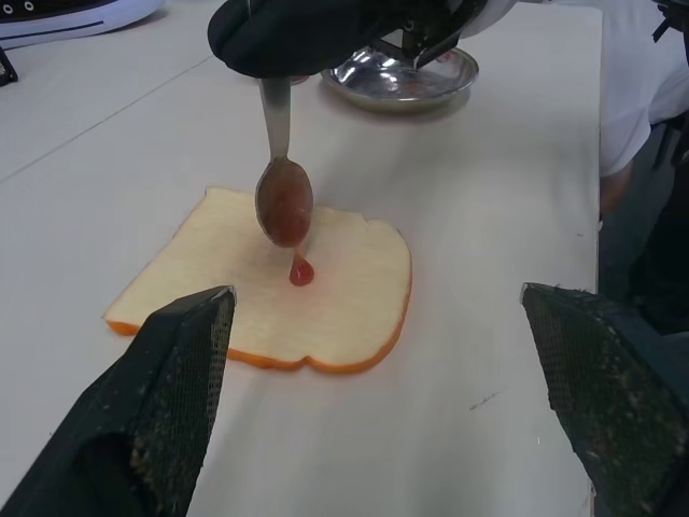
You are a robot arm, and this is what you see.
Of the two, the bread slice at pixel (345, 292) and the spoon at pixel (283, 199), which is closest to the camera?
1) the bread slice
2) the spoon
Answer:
2
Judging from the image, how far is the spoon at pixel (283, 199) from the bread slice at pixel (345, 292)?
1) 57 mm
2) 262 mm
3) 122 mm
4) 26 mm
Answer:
1
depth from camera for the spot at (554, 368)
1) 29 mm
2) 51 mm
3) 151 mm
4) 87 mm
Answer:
4
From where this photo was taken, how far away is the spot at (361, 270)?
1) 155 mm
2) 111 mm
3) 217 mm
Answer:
3
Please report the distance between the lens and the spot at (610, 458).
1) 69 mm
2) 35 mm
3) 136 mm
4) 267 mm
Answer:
1
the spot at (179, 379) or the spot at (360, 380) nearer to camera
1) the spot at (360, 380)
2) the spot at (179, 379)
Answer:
2
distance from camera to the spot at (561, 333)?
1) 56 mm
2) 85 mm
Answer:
2
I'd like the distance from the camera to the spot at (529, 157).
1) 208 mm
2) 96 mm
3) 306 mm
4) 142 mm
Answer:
3
